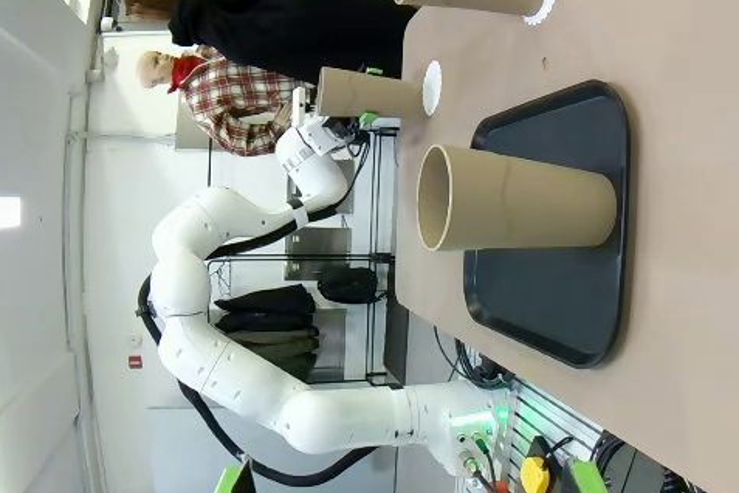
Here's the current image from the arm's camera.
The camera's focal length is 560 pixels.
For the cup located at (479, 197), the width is 3 inches.
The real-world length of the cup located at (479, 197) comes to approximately 7 inches.
